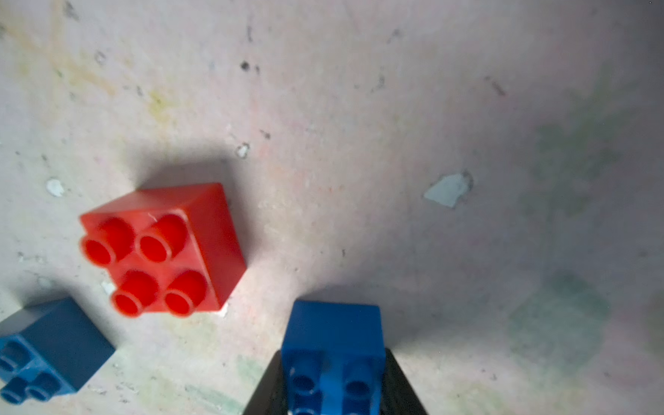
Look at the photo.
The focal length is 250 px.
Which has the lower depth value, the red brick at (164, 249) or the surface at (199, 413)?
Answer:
The red brick at (164, 249).
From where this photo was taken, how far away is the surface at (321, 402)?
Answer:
~3.2 inches.
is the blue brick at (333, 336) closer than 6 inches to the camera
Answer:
Yes.
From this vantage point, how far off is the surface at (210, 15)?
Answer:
~2.5 inches.
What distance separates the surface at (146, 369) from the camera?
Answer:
~4.8 inches.
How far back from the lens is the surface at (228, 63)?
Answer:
~2.7 inches.
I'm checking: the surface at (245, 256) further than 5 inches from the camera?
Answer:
No.
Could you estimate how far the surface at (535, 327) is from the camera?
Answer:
~3.5 inches.
